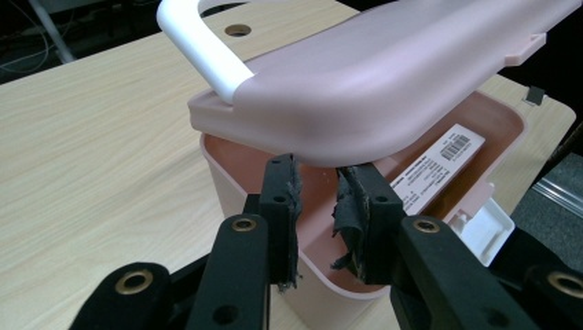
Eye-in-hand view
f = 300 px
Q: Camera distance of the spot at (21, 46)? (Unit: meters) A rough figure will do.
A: Somewhere near 1.58 meters.
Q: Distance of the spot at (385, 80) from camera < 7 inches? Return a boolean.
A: true
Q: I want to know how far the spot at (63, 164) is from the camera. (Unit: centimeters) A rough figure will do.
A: Its depth is about 35 centimeters.
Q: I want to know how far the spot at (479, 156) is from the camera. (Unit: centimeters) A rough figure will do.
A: Roughly 26 centimeters from the viewpoint.
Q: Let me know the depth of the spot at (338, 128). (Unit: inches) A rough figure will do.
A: It's roughly 4 inches from the lens.
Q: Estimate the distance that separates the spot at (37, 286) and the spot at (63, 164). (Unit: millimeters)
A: They're about 144 millimeters apart.
